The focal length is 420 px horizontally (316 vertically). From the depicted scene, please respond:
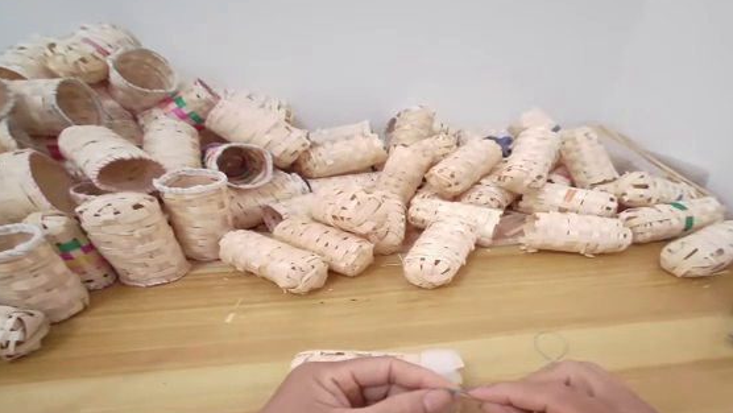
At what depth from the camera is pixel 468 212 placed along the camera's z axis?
473mm

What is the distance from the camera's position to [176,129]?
1.703ft

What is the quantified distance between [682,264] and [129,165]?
0.594 meters

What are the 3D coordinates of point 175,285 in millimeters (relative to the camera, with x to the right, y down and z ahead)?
(-194, 109, 423)

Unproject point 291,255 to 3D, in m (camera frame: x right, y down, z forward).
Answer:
(-0.070, 0.063, 0.389)

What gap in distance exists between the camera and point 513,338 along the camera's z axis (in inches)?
12.67

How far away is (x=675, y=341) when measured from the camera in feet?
1.026

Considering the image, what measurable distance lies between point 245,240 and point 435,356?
25.2 cm

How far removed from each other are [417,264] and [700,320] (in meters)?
0.266

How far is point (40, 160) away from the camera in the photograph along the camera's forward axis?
43.9 cm

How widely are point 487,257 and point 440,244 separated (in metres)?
0.090

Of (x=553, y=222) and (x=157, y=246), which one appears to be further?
(x=553, y=222)

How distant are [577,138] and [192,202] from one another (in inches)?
19.80

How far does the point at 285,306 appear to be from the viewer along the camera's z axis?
0.378 meters

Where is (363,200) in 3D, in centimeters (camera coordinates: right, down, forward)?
(-0.2, -0.5, 40.4)

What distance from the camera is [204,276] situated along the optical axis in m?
0.439

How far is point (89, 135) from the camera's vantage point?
0.436 metres

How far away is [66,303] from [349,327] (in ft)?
0.804

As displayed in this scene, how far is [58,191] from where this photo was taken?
45.1 centimetres
